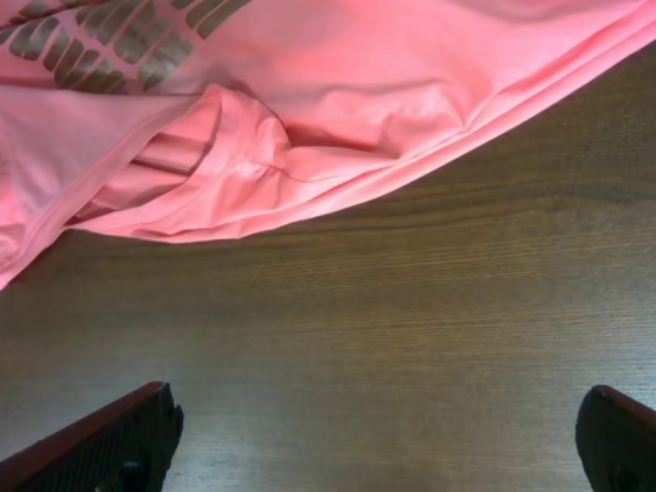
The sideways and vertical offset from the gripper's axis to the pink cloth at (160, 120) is 6 inches left and 1 inch up.
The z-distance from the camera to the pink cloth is 12 inches.
